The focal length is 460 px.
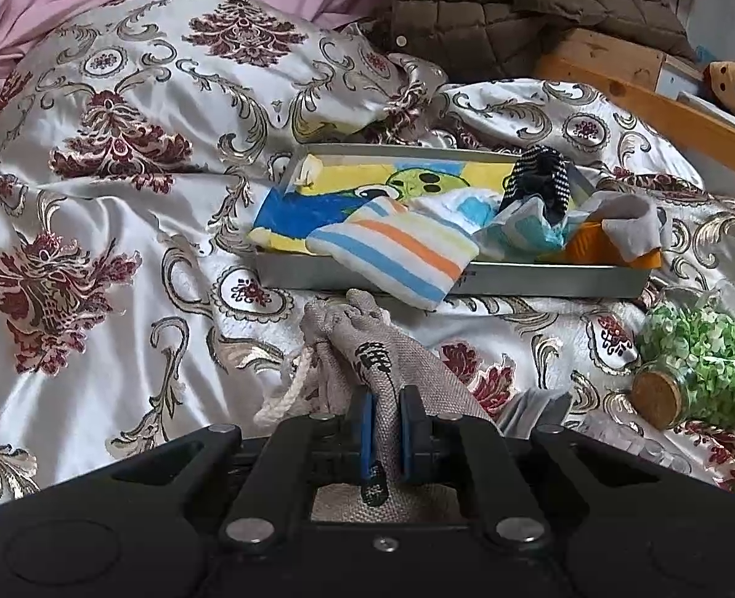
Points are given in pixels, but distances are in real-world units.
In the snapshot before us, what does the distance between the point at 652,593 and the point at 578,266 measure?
35.3cm

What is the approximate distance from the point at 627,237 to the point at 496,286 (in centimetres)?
12.2

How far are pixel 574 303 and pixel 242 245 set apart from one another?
12.29 inches

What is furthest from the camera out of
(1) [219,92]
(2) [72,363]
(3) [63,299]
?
(1) [219,92]

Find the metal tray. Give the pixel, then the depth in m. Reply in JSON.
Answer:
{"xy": [535, 281], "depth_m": 0.371}

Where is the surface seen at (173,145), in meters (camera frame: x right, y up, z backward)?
(-0.209, 0.162, -0.444)

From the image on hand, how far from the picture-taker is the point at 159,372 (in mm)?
261

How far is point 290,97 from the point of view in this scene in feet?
1.634

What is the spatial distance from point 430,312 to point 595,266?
14.9cm

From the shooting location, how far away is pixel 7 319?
0.219 meters

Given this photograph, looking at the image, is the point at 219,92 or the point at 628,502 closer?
the point at 628,502

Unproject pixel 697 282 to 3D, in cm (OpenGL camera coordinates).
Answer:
(33.4, 1.5, -38.1)

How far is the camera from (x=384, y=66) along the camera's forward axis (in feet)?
2.131

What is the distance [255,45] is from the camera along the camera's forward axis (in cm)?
54.5

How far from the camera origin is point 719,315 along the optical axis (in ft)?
1.038

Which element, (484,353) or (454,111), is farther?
(454,111)

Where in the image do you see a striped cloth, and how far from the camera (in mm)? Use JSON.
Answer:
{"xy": [400, 249], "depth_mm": 346}

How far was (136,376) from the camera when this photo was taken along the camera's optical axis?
0.838 ft

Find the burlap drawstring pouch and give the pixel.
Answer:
(381, 354)

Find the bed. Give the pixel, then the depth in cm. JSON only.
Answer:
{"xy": [91, 243], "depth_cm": 34.8}

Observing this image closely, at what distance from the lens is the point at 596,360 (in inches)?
13.26
